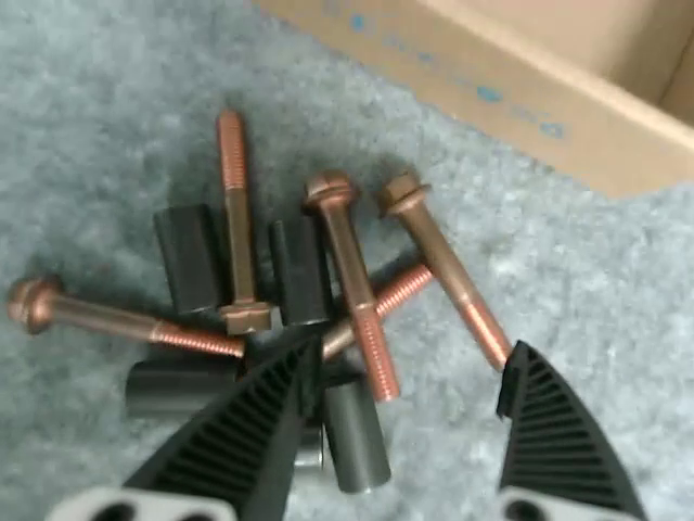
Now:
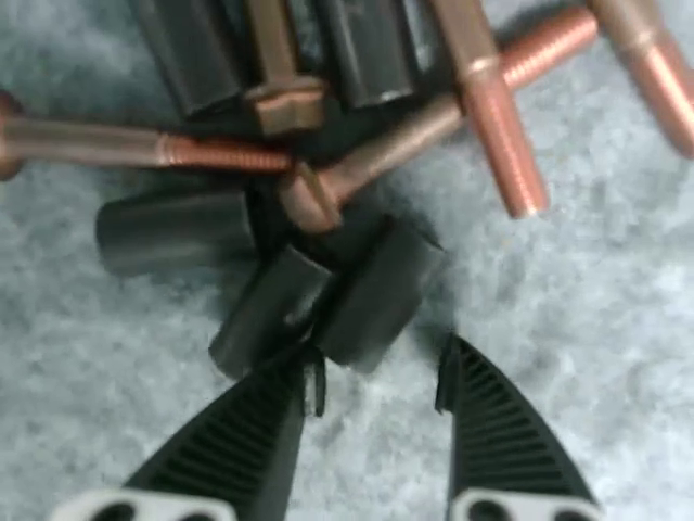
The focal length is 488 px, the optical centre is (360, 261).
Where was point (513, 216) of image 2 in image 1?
[377, 400]
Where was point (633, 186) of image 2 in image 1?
[464, 385]
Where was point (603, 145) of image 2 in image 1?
[446, 357]
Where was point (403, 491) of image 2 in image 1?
out of view
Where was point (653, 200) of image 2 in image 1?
[476, 395]
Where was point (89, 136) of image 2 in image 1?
[106, 316]
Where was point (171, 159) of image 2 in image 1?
[161, 337]
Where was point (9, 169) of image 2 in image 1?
[42, 327]
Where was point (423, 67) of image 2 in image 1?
[335, 295]
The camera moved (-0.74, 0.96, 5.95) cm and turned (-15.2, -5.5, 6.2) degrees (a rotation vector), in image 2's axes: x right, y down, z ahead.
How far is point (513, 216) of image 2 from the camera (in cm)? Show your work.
Same point in image 1: (377, 400)
Lens distortion: small
With the camera's turn undone = (377, 400) rotated by (15.2, 5.5, -6.2) degrees = (430, 263)
Shift in x = 430 - 513 = -83 px
Pixels from centre = 430 - 360 = 70 px
Depth = (focal length * move right - pixels from centre * move ahead) / shift = (488 * (-0.74) - 70 * 5.95) / (-83) = (-361.12 - 416.5) / (-83) = -777.62 / (-83) = 9.4 cm
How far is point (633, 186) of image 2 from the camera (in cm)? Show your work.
Same point in image 1: (464, 385)
Lens distortion: small
With the camera's turn undone = (464, 385) rotated by (15.2, 5.5, -6.2) degrees = (517, 240)
Shift in x = 517 - 633 = -116 px
Pixels from centre = 517 - 360 = 157 px
Depth = (focal length * move right - pixels from centre * move ahead) / shift = (488 * (-0.74) - 157 * 5.95) / (-116) = (-361.12 - 934.15) / (-116) = -1295.27 / (-116) = 11.2 cm
